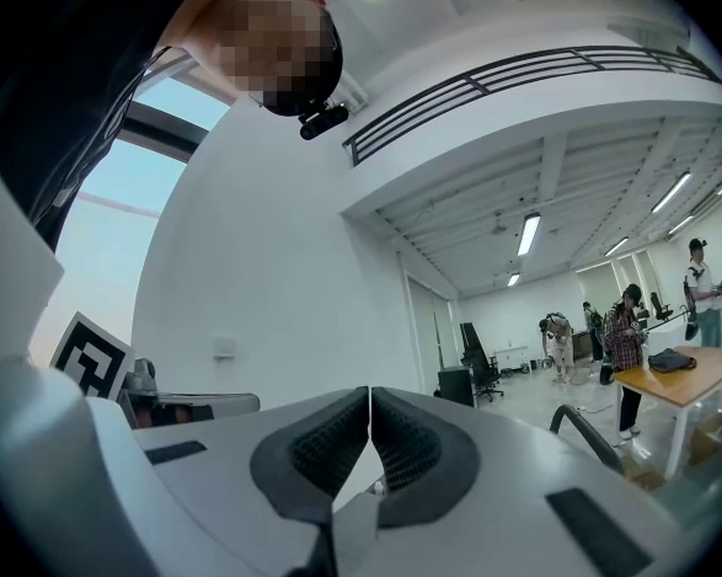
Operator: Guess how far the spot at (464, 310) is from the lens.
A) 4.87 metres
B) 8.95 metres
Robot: A)
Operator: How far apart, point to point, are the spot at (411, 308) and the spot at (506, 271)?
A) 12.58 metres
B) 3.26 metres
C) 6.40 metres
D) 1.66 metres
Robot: B)
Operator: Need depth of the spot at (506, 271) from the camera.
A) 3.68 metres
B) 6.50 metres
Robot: A)
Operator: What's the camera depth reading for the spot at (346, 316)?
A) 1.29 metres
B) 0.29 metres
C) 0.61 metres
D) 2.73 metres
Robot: A)
